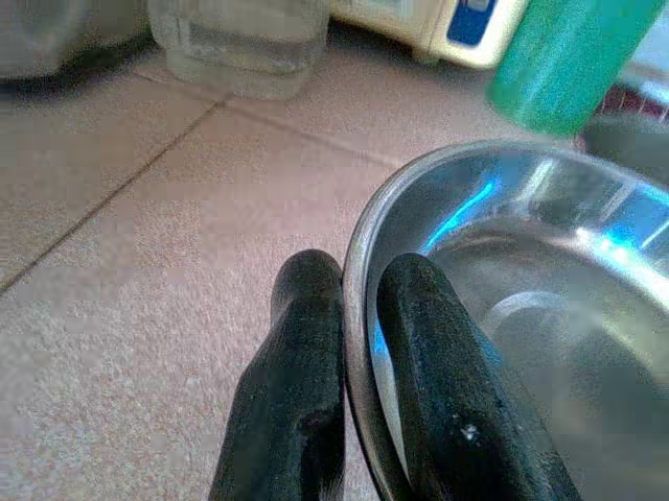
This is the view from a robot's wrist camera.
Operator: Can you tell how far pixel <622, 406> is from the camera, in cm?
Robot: around 13.1 centimeters
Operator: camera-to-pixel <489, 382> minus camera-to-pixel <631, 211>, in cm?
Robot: around -10.0 centimeters
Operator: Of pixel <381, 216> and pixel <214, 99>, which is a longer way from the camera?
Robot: pixel <214, 99>
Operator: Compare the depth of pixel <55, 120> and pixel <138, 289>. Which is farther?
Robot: pixel <55, 120>
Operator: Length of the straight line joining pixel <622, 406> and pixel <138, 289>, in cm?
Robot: around 15.8 centimeters
